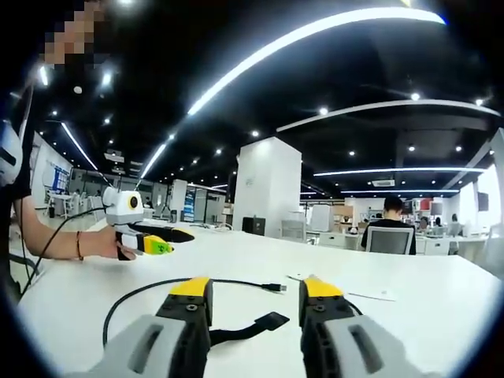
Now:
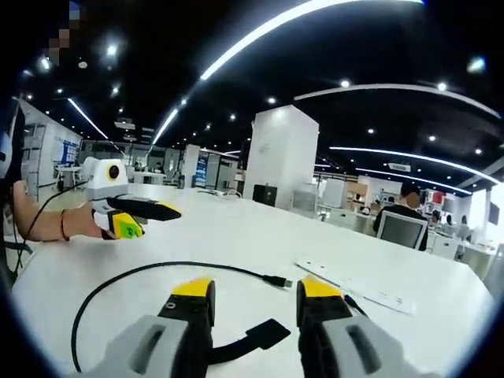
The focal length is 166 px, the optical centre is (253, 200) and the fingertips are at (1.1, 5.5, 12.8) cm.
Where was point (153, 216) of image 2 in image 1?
[172, 239]
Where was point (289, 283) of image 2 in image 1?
[284, 287]
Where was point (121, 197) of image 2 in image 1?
[139, 223]
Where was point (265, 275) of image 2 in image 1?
[263, 284]
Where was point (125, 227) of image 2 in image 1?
[157, 246]
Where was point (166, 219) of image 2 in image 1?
[182, 241]
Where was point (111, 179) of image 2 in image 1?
[131, 208]
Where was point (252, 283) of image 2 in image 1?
[251, 291]
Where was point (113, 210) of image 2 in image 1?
[141, 233]
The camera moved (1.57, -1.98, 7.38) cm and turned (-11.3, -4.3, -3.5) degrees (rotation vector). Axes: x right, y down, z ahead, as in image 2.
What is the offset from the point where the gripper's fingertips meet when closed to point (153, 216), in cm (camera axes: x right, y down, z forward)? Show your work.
Match in image 1: (172, 239)
Lens distortion: large, but it has little effect on this depth
With the camera's turn undone = (172, 239) rotated by (11.3, 4.3, 3.5) degrees = (187, 201)
Disparity in x = 187 - 153 = 34 px
Pixels from centre = 187 - 253 = -66 px
Depth = (focal length × move right - pixels from centre × move ahead) / disparity = (166 × 1.57 - (-66) × 7.38) / 34 = (260.62 - (-487.08)) / 34 = 747.7 / 34 = 22.0 cm
Right of the camera ≈ -15.2 cm
Down from the camera ≈ 2.4 cm
Offset = (right, down, depth) - fingertips = (-15.2, 2.4, 22.0) - (1.1, 5.5, 12.8) = (-16.3, -3.1, 9.2) cm
If I closed now, would that point be between the fingertips? no
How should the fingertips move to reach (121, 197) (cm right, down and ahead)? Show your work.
Match in image 1: (139, 223)
Lens distortion: too large to triangulate
Depth by eye ≈ 21.2 cm
Right of the camera ≈ -22.0 cm
Down from the camera ≈ -0.6 cm
Offset = (right, down, depth) - fingertips = (-22.0, -0.6, 21.2) - (1.1, 5.5, 12.8) = (-23.1, -6.1, 8.4) cm
If I closed now, would that point be between the fingertips? no
